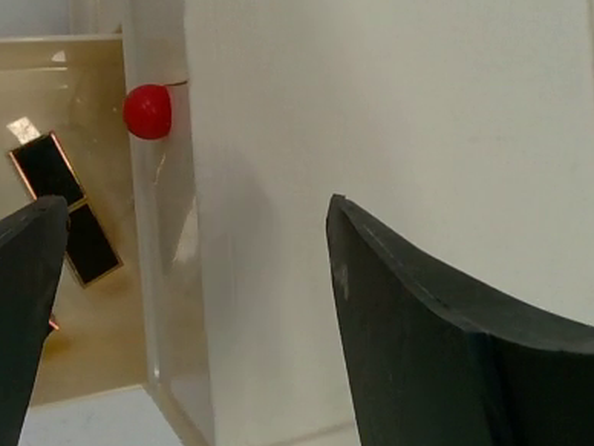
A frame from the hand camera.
Sorting detections by x descending, would the red knob at (147,112) come before or after an object sitting exactly at the image centre?
Options: after | before
=> after
Which vertical edge of the picture, left or right, is nearest to the red knob at (147,112)?
Options: right | left
=> left
